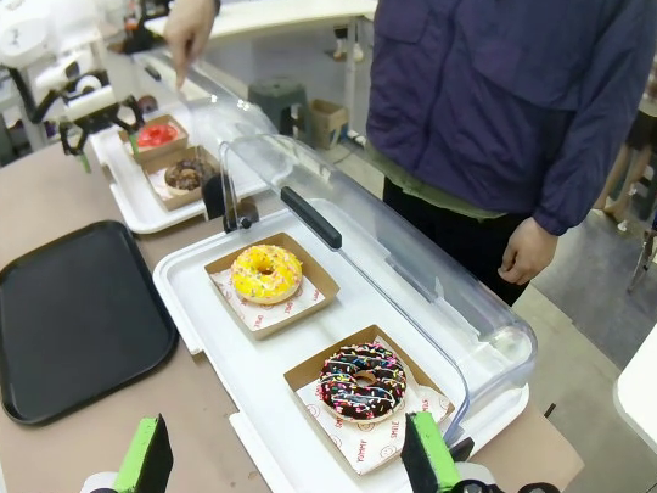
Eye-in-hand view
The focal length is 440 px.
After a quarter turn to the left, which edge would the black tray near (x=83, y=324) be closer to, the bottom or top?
bottom

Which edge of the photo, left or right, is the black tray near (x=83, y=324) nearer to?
left

